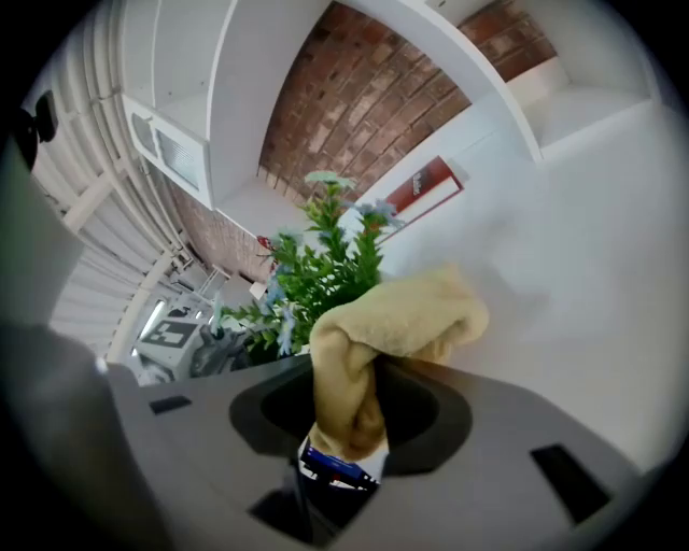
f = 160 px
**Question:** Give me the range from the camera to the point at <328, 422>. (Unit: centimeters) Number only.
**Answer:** 7.2

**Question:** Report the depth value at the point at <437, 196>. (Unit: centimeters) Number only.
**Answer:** 26.1

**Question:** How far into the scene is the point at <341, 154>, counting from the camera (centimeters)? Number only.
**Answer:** 51.0

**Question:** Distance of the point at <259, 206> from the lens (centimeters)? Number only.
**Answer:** 60.3

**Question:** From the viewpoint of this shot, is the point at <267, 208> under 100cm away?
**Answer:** Yep.

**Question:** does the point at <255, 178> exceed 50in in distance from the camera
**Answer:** Nope.

